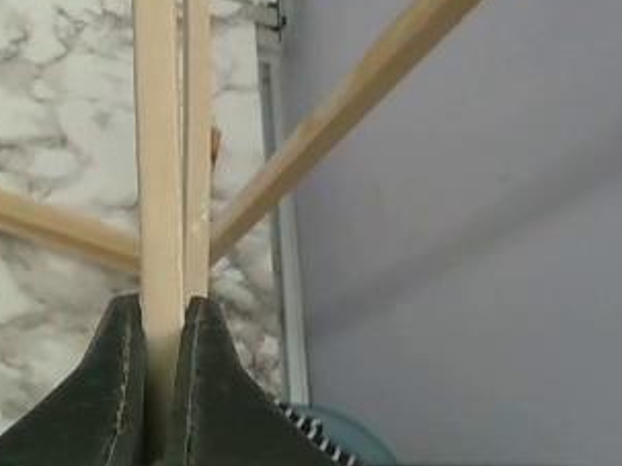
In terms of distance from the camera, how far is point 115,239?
56.3 cm

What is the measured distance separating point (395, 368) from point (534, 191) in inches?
6.74

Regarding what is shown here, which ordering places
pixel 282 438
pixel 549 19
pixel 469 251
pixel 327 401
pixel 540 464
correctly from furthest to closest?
pixel 327 401 → pixel 469 251 → pixel 549 19 → pixel 540 464 → pixel 282 438

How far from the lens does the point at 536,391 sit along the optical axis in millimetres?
474

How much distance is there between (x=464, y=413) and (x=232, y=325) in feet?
0.60

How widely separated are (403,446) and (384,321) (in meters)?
0.09

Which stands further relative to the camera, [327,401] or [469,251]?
[327,401]

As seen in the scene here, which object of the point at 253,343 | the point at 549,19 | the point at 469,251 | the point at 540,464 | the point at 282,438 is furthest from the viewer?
the point at 253,343

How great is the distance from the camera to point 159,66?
0.12 meters

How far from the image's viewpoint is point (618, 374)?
428 mm

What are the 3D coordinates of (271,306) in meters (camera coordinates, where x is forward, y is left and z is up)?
(0.634, 0.032, -0.057)

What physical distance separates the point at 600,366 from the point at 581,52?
175 millimetres

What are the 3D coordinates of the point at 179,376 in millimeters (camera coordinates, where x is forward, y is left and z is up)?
(103, 17, -18)

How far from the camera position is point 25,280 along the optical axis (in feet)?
1.80

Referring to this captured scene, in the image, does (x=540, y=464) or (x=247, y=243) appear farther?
(x=247, y=243)

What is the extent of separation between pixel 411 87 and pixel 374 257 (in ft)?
0.43

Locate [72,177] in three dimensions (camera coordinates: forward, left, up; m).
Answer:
(0.601, 0.183, 0.042)

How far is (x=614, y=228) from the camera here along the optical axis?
441 millimetres

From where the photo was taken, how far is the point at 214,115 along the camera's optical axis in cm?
70.3

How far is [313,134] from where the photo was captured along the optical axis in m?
0.41

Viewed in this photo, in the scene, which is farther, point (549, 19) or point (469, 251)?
point (469, 251)

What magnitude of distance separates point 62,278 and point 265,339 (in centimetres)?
16.1

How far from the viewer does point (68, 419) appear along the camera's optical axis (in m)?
0.09
